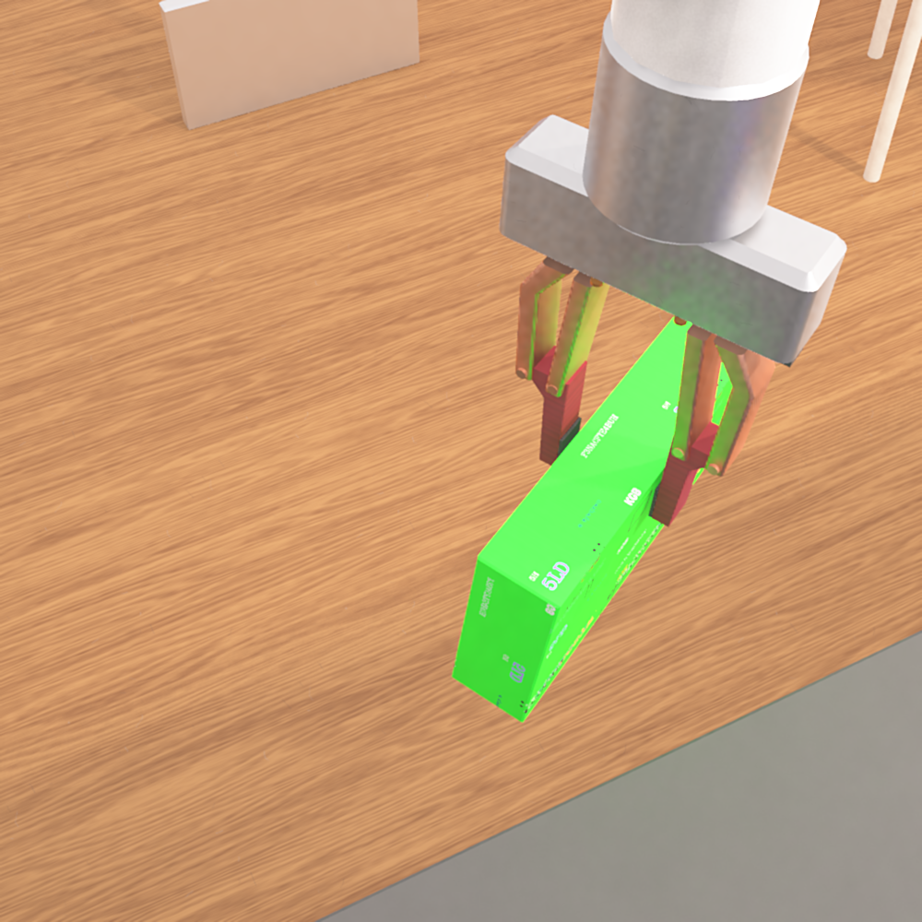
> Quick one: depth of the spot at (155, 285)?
Approx. 85.1 in.
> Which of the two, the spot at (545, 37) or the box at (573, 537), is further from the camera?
The spot at (545, 37).
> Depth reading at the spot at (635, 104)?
Approx. 15.5 in.
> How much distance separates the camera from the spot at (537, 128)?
Approx. 18.2 in.
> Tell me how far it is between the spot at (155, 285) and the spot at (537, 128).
Approx. 70.4 in.
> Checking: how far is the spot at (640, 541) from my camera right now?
Approx. 23.2 in.
